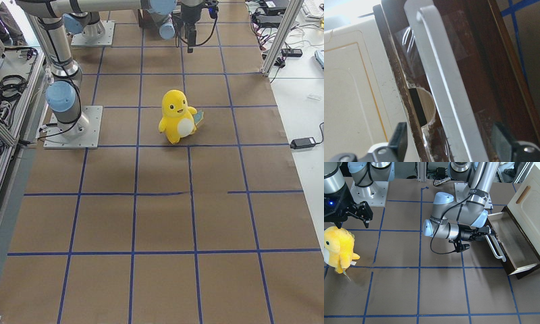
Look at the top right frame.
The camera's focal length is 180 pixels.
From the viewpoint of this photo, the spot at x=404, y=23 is 19 centimetres away.
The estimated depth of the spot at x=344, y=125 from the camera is 29 centimetres.
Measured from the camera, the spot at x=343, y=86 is 29 centimetres away.
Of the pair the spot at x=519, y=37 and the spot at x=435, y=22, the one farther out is the spot at x=519, y=37.
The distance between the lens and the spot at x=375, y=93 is 29 centimetres.
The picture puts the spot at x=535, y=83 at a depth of 28 centimetres.
